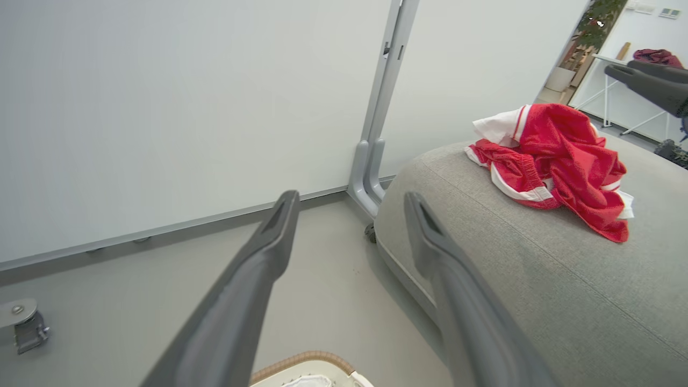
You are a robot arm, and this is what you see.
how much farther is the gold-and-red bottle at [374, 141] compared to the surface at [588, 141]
not in frame
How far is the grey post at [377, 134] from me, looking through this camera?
around 82.8 centimeters
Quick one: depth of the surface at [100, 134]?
around 45.3 centimeters
